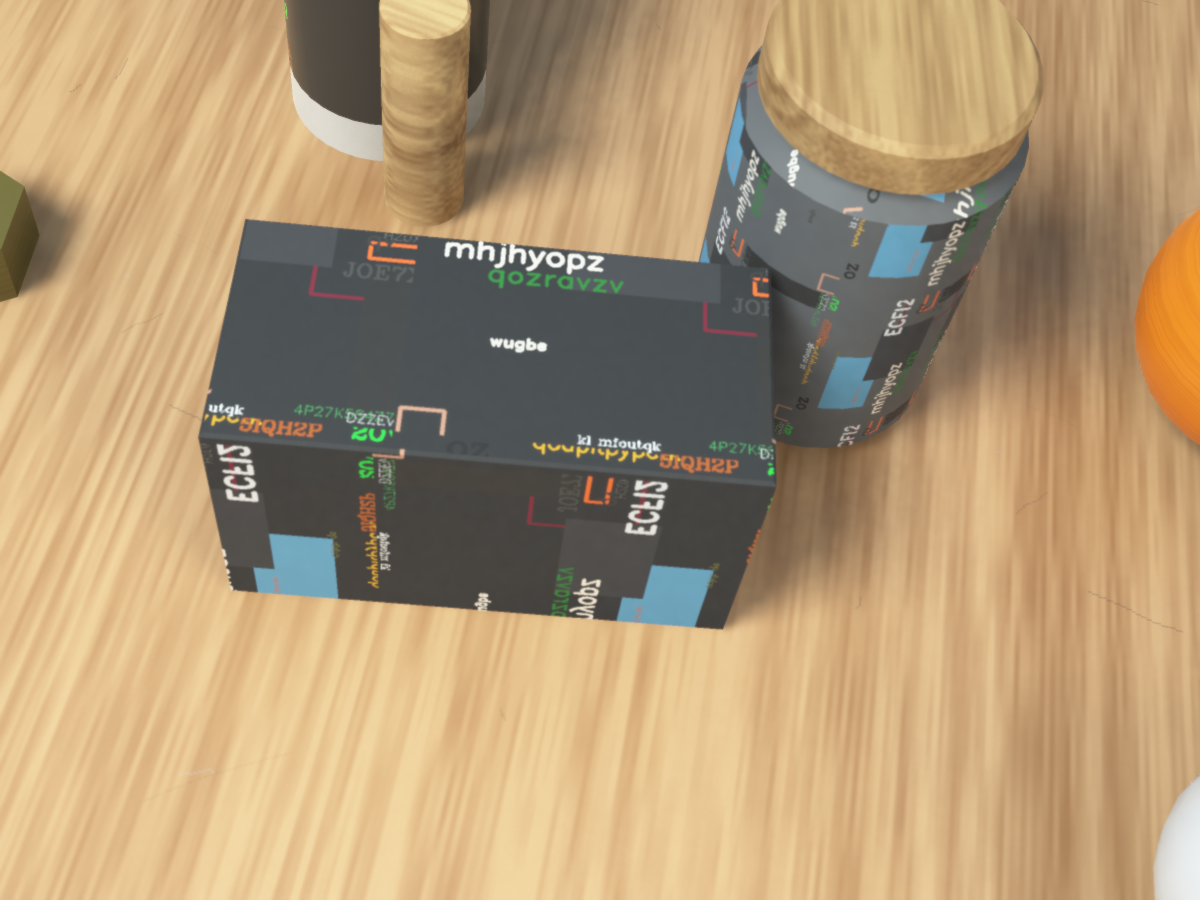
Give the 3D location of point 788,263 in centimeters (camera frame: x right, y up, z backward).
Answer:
(4.4, 4.3, -35.9)

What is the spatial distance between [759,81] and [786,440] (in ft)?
0.343

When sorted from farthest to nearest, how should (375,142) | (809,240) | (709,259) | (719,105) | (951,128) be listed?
(719,105)
(375,142)
(709,259)
(809,240)
(951,128)

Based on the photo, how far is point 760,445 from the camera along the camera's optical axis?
33.4cm

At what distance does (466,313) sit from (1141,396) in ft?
0.684

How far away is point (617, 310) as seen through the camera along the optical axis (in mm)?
350

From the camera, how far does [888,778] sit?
37.0 centimetres

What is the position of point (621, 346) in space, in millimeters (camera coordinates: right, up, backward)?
(5, 23, -344)

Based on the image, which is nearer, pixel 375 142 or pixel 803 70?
pixel 803 70

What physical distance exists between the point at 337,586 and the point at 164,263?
4.64 inches

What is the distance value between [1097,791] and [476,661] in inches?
6.05

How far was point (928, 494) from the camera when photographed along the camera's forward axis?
416mm

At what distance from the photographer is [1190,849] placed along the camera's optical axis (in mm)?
323

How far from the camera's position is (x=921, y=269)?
0.352m

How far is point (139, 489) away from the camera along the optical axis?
39.3 cm

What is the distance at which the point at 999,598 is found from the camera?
0.400 meters
